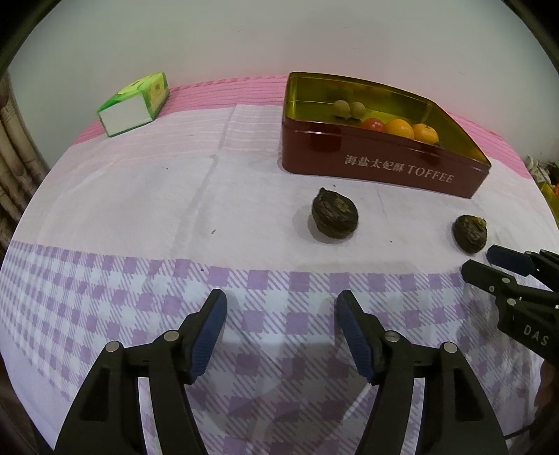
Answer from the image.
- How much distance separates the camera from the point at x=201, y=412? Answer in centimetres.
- I'd estimate 8.1 cm.
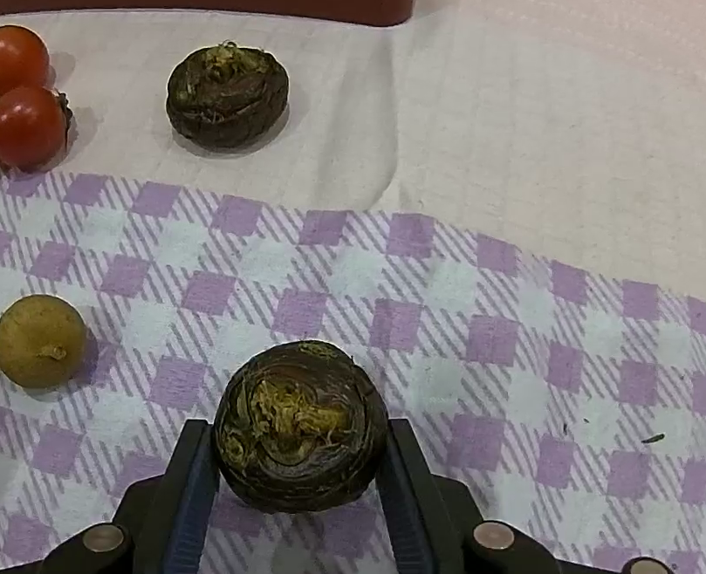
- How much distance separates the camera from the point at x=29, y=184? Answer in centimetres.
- I'd estimate 15.3 cm.
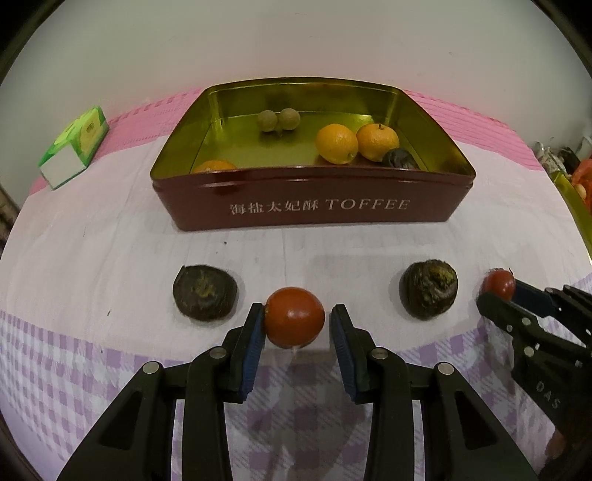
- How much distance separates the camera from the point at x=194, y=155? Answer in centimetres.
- I'd estimate 18.9 cm.
